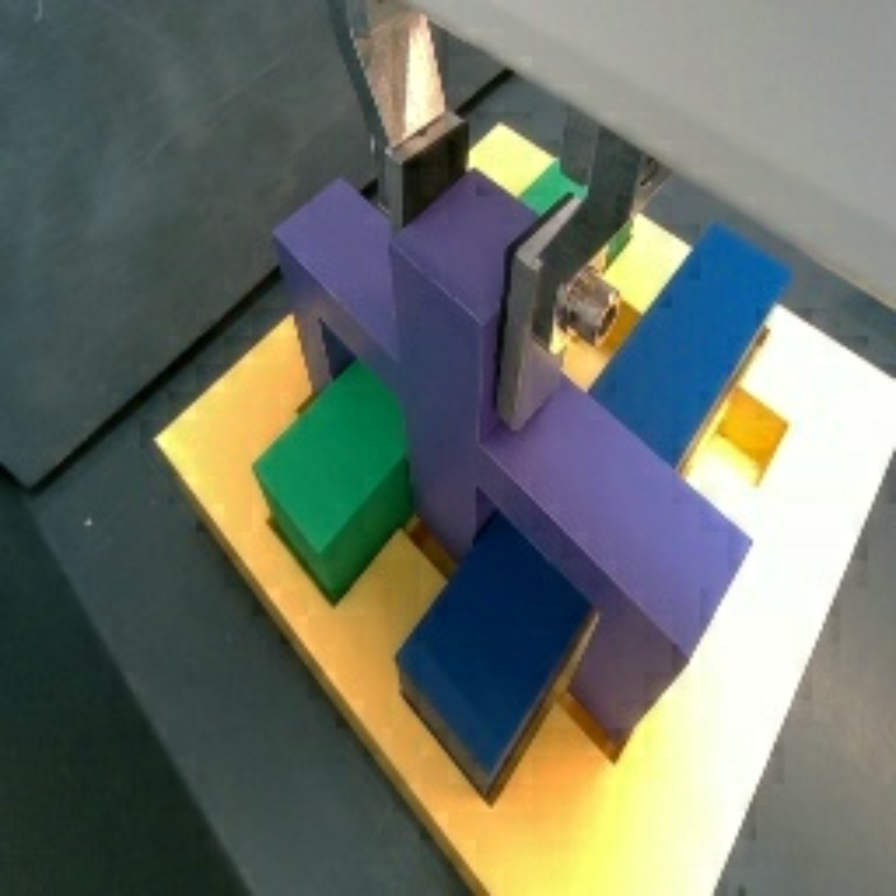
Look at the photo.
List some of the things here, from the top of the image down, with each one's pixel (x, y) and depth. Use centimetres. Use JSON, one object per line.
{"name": "green block", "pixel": [547, 190], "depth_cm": 25.0}
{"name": "blue block", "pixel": [680, 358], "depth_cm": 20.6}
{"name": "green block", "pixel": [334, 484], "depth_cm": 18.4}
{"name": "blue block", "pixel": [481, 666], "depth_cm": 15.8}
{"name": "yellow board", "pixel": [670, 813], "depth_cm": 16.5}

